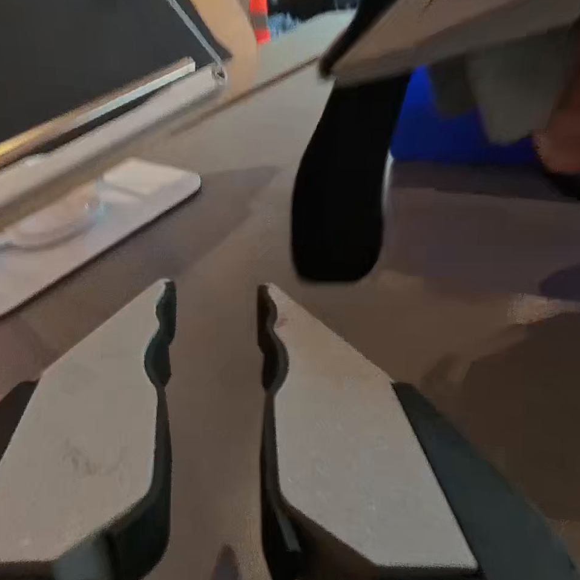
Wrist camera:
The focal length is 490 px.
<question>Point (321, 163) is how far from the camera?</question>
<answer>0.172 m</answer>
<question>Does the camera see point (362, 5) from a shorter distance than point (400, 284)? Answer yes or no.</question>
<answer>Yes</answer>
<question>Please report the distance between the lens and point (489, 314).</question>
<answer>0.256 m</answer>
<question>Quick one: depth of point (61, 137)?</question>
<answer>0.276 m</answer>
<question>If I'm looking through this camera, how far away is point (401, 204)?</question>
<answer>0.351 m</answer>
